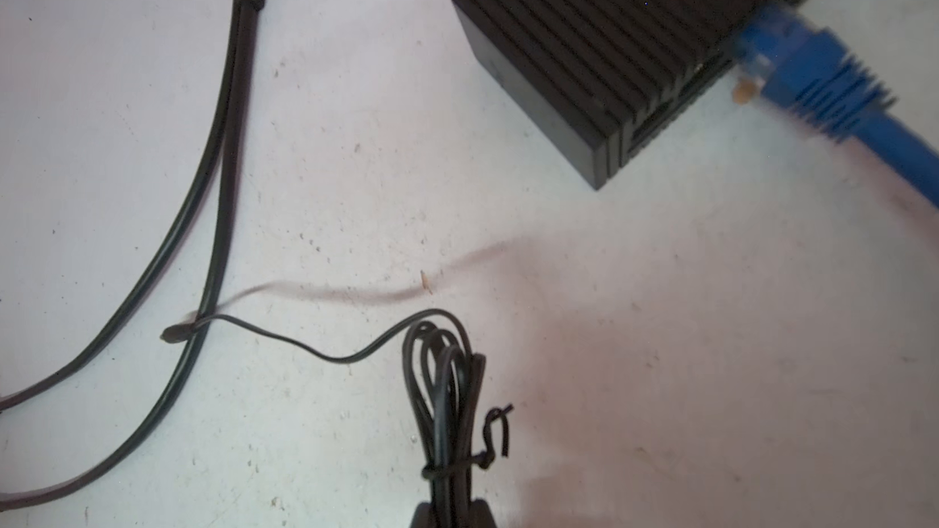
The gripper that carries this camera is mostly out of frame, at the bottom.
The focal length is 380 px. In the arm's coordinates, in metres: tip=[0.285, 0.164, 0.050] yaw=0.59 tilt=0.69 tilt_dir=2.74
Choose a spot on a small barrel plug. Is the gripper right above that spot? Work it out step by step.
Small barrel plug: pixel (174, 333)
Where the gripper would land: (489, 474)
Error right in the image: about -0.164 m
Error up in the image: about 0.047 m
Image right, in the arm's axes = (cos(yaw), sin(yaw)) = (cos(0.59), sin(0.59)) = (0.831, 0.556)
Image up, in the arm's axes = (-sin(yaw), cos(yaw)) = (-0.556, 0.831)
Move = error right * image right + error up * image up = -0.164 * (0.831, 0.556) + 0.047 * (-0.556, 0.831) = (-0.162, -0.052) m
Target = tip + move = (0.285, 0.164) + (-0.162, -0.052) = (0.123, 0.112) m
Distance to move = sqrt((-0.162)^2 + (-0.052)^2) = 0.170 m
Lined up (within 0.02 m)? 0.170 >= 0.02, so no
